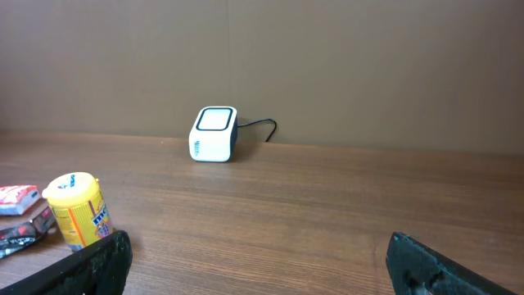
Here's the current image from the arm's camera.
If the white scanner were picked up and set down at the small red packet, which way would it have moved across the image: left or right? left
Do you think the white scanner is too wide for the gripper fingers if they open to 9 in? no
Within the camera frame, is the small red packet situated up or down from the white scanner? down
